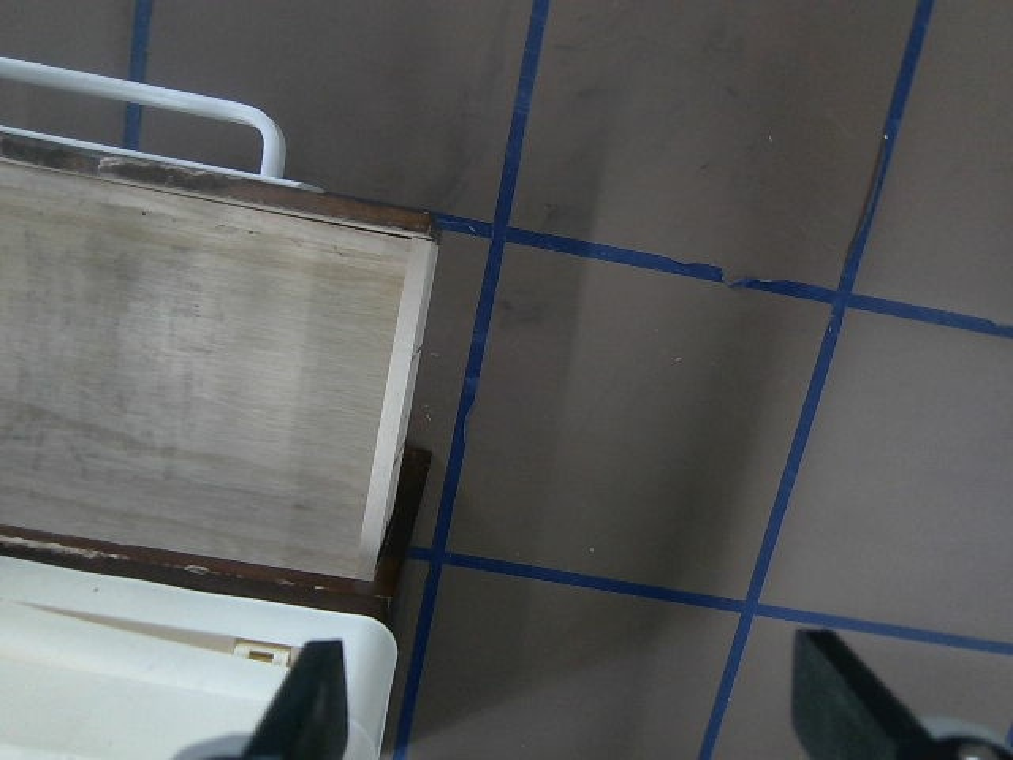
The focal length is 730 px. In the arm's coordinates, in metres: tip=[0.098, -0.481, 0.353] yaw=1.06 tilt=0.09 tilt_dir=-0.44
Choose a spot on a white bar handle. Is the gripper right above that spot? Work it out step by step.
White bar handle: at (16, 70)
Going straight down, the gripper lands at: (525, 374)
Offset right in the picture ≈ -0.228 m
Offset up in the picture ≈ 0.170 m
Picture right, in the arm's axes = (cos(yaw), sin(yaw)) = (cos(1.06), sin(1.06)) = (0.489, 0.872)
Picture up, in the arm's axes = (-sin(yaw), cos(yaw)) = (-0.872, 0.489)
Move = offset right × picture right + offset up × picture up = -0.228 × (0.489, 0.872) + 0.170 × (-0.872, 0.489) = (-0.260, -0.116) m
Target = tip + move = (0.098, -0.481) + (-0.260, -0.116) = (-0.162, -0.597) m
Length of the move = √((-0.260)² + (-0.116)²) = 0.285 m
Lined up (within 0.02 m)? 0.285 ≥ 0.02, so no
